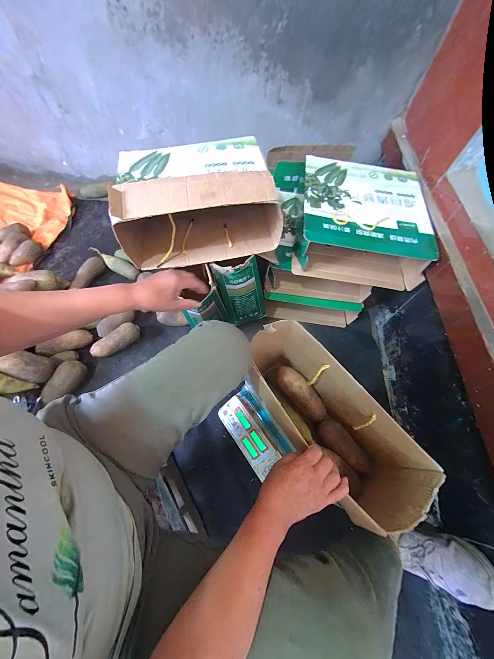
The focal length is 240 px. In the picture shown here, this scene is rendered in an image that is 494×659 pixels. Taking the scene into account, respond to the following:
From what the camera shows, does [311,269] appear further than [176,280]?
Yes

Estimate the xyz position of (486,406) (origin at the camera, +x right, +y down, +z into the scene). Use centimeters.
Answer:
(45.0, 14.6, 44.3)

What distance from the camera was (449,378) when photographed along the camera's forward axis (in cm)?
56.6

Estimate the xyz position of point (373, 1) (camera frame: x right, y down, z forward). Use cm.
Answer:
(35.5, -92.4, 66.3)

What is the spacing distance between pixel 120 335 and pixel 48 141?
98.5 centimetres

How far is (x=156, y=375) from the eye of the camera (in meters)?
0.345

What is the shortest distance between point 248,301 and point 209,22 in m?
0.854

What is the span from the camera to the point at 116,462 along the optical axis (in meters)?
0.354

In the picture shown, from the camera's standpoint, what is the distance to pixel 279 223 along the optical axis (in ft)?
1.854

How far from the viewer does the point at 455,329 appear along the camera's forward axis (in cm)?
53.5

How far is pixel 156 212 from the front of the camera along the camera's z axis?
0.473m

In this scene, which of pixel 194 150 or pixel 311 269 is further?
pixel 311 269

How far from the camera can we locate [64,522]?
0.715ft

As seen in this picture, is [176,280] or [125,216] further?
[125,216]

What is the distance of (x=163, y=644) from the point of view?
23.4 cm

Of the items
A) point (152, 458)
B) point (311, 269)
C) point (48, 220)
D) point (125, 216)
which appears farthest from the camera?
point (48, 220)

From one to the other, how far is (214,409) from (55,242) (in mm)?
983

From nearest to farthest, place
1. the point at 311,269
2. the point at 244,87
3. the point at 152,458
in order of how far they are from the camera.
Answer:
the point at 152,458 → the point at 311,269 → the point at 244,87

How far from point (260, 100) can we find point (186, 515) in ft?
4.500

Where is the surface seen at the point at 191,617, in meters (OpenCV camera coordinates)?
(-0.058, 0.302, 0.246)

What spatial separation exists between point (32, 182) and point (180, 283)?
1366mm

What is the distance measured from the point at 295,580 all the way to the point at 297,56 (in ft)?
4.305

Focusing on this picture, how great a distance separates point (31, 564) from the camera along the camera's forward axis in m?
0.182
